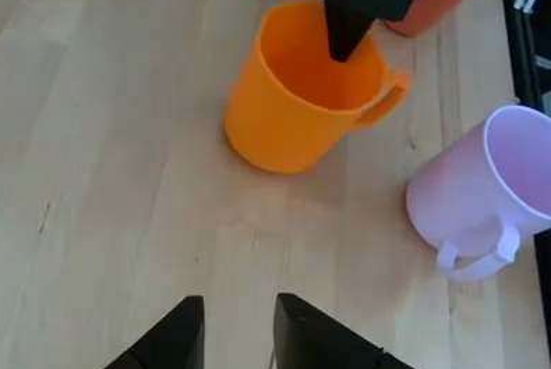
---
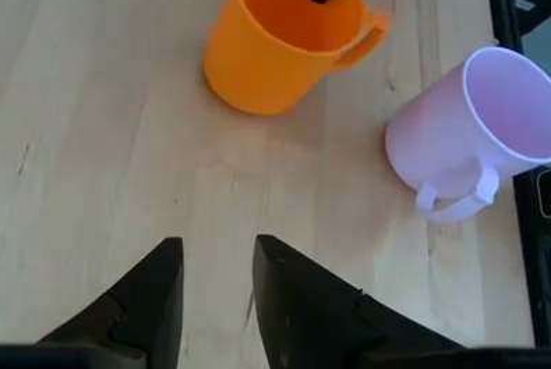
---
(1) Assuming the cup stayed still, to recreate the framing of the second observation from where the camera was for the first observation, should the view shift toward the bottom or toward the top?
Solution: toward the bottom
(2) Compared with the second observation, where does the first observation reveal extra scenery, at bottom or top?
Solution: top
